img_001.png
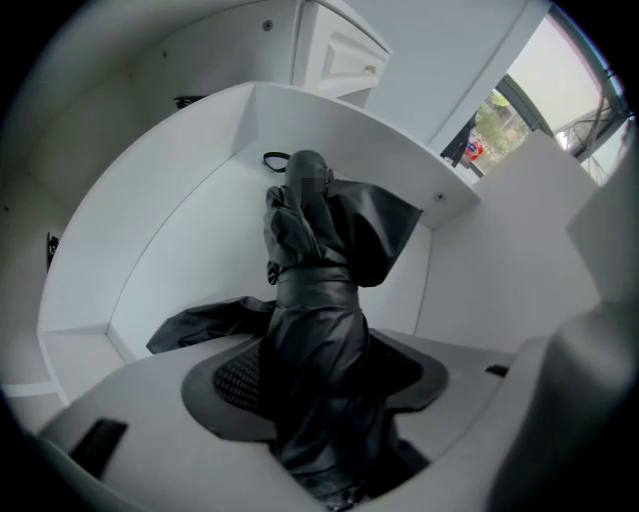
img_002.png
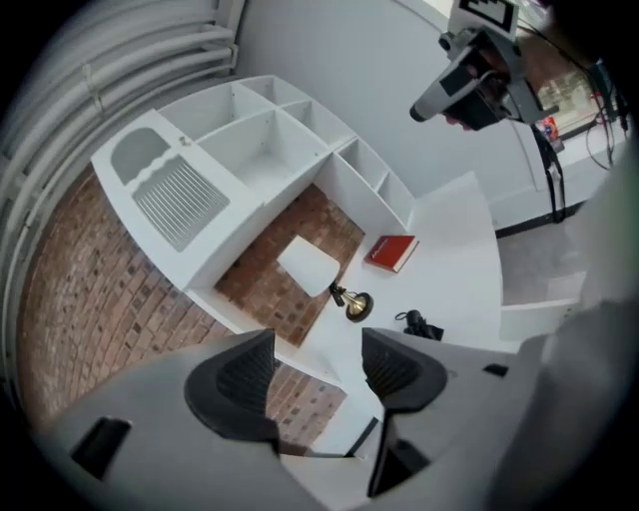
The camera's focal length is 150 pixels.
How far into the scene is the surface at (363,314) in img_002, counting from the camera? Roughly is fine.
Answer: 54 centimeters
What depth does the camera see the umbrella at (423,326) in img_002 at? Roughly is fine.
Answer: 29 centimeters
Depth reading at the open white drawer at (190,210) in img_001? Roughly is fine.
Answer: 13 centimeters
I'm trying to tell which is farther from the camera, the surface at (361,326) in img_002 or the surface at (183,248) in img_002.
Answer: the surface at (361,326) in img_002
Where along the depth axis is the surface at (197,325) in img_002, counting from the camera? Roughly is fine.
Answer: 50 centimeters
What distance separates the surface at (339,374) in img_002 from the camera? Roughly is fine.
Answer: 43 centimeters
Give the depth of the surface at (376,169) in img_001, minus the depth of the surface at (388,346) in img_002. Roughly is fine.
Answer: 9 centimeters
